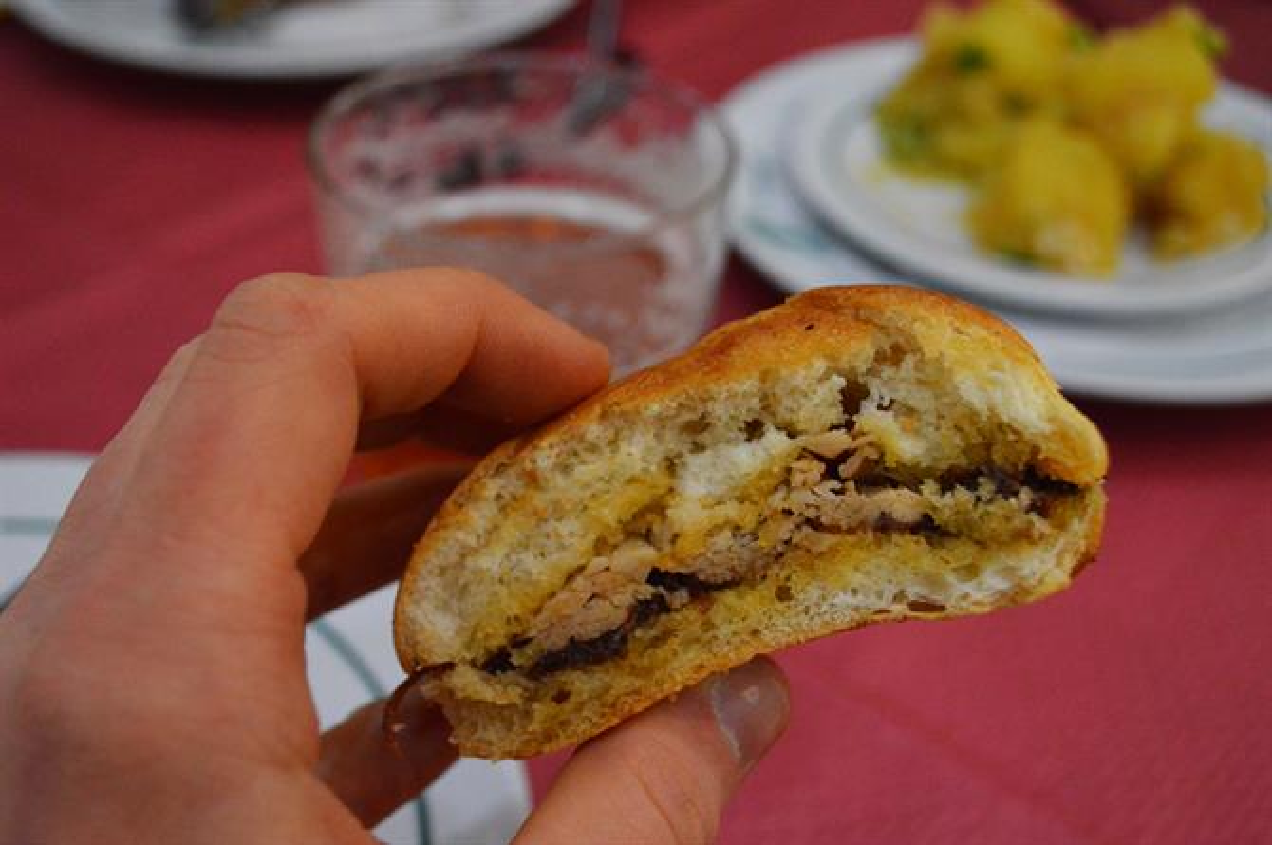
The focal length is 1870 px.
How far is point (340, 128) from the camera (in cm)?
38.0
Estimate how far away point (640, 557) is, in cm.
24.2
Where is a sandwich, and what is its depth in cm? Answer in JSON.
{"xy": [747, 515], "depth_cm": 24.1}
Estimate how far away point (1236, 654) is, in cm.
31.0
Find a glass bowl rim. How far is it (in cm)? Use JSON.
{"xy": [534, 63], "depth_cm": 41.0}
